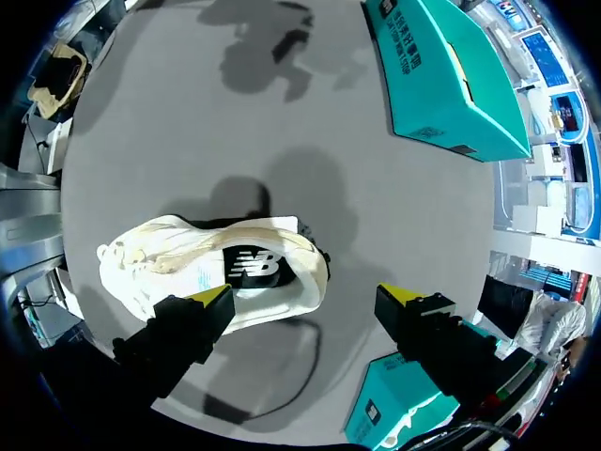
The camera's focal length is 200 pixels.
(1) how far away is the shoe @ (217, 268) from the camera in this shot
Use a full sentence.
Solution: By my estimate, the shoe @ (217, 268) is 14.8 cm from the camera.
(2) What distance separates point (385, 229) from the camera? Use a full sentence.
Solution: The distance from the camera to point (385, 229) comes out to 26.8 cm.
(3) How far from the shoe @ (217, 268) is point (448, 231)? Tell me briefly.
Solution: Between point (448, 231) and the shoe @ (217, 268), the distance is 36.7 cm.
